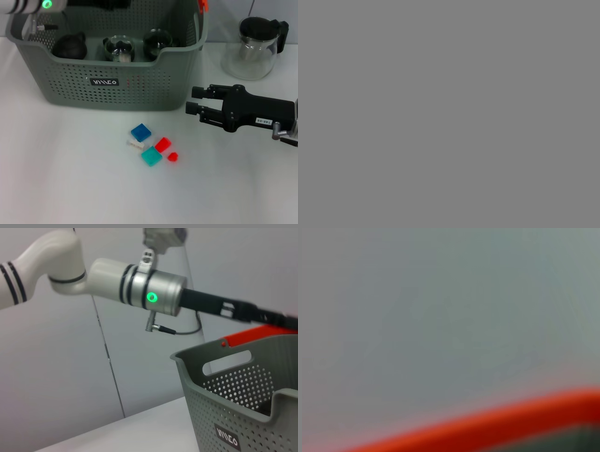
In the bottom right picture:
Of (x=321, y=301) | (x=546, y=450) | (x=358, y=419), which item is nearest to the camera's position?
(x=321, y=301)

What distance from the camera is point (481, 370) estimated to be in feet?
1.03

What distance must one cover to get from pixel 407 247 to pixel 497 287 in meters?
0.07

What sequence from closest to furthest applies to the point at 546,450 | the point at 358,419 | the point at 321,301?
the point at 321,301
the point at 358,419
the point at 546,450

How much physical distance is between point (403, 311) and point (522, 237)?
79 millimetres

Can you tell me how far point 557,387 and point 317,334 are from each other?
0.593 ft

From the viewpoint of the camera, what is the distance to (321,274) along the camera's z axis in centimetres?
23.4

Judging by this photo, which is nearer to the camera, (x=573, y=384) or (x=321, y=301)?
(x=321, y=301)

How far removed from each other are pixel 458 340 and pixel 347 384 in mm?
66

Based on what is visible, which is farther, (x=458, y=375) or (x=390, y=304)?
(x=458, y=375)

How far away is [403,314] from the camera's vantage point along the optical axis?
26.7 centimetres

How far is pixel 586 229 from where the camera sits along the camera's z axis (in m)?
0.31

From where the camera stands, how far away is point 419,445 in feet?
0.97

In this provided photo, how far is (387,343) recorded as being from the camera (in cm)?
27.0

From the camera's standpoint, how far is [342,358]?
260mm

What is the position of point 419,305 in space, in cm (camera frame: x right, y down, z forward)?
(-1.6, -1.8, 27.0)

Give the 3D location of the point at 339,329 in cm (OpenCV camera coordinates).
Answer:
(-5.3, -0.5, 25.2)

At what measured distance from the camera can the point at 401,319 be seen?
0.877 feet

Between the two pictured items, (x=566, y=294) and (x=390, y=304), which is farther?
(x=566, y=294)

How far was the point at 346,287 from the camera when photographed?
0.24m

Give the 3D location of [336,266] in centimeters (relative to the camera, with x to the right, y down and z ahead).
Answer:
(-5.1, -3.3, 23.6)

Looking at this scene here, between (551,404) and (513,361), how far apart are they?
1.61 inches
